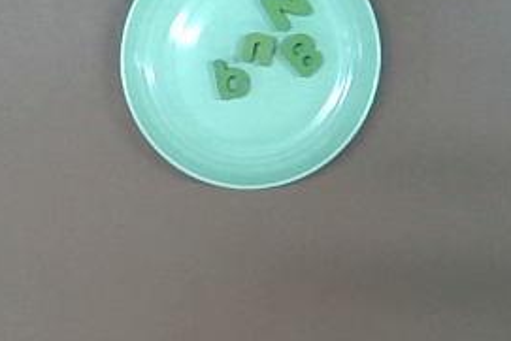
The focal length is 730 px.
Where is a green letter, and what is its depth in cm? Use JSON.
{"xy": [302, 51], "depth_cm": 57.4}
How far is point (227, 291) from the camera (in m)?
0.625
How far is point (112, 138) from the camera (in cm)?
60.7
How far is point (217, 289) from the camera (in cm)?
62.5
